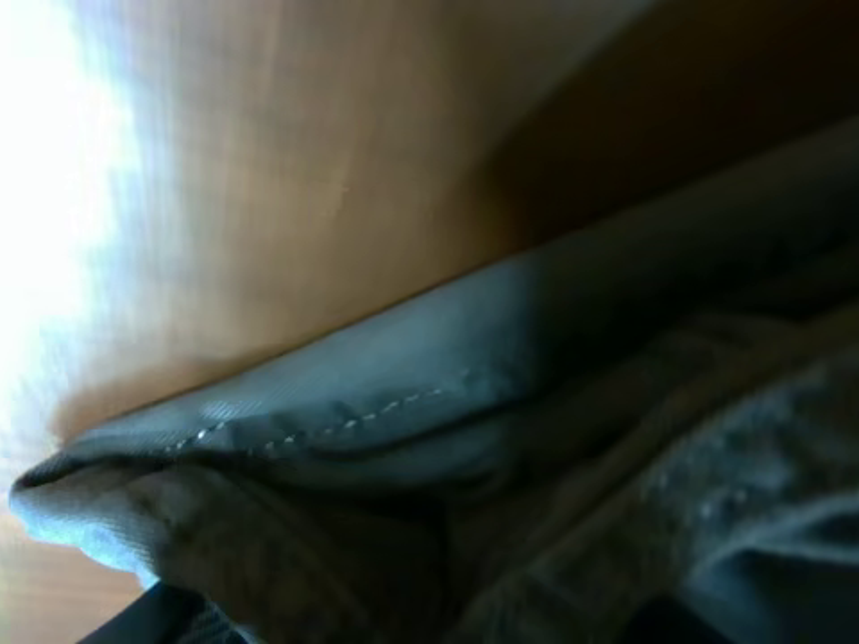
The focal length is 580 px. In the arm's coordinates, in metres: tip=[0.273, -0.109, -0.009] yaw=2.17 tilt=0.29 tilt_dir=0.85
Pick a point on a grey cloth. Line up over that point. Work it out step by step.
Grey cloth: at (668, 408)
Going straight down, the gripper lands at: (407, 528)
Error right in the picture ≈ 0.036 m
Error up in the picture ≈ 0.028 m
Picture right, in the arm's axes = (cos(yaw), sin(yaw)) = (cos(2.17), sin(2.17)) = (-0.564, 0.826)
Picture up, in the arm's axes = (-sin(yaw), cos(yaw)) = (-0.826, -0.564)
Move = error right * picture right + error up * picture up = 0.036 * (-0.564, 0.826) + 0.028 * (-0.826, -0.564) = (-0.043, 0.014) m
New position = tip + move = (0.273, -0.109) + (-0.043, 0.014) = (0.230, -0.095) m
Length of the move = sqrt((-0.043)^2 + 0.014^2) = 0.045 m
Already lined up (within 0.02 m)? 0.045 >= 0.02, so no
